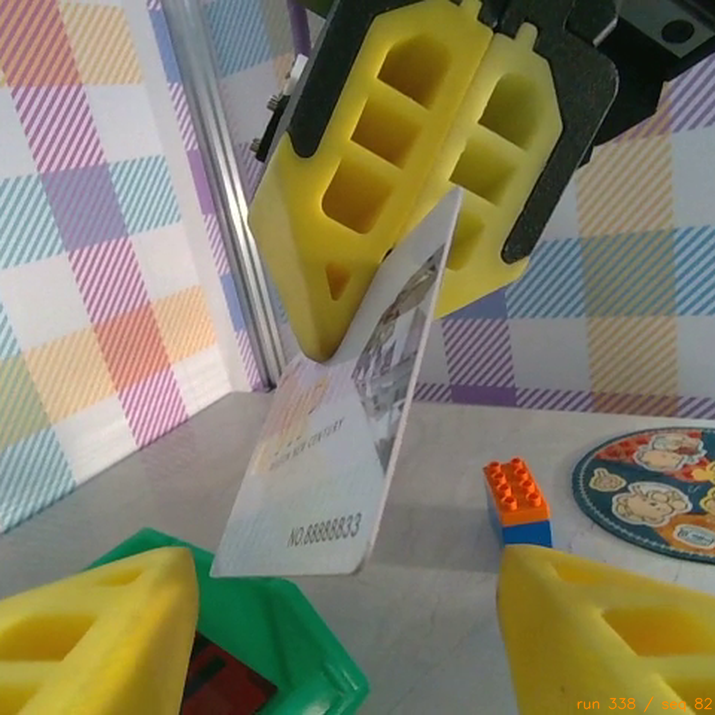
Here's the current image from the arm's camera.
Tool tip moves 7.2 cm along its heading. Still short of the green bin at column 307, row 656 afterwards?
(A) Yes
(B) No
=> (A)
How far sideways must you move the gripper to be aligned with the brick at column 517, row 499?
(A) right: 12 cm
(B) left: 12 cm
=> (A)
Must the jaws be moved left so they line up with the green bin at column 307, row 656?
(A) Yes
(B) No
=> (A)
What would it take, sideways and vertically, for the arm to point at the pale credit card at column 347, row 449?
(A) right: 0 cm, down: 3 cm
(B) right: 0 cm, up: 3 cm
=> (B)
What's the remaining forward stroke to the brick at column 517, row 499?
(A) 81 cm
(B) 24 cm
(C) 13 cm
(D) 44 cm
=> (B)
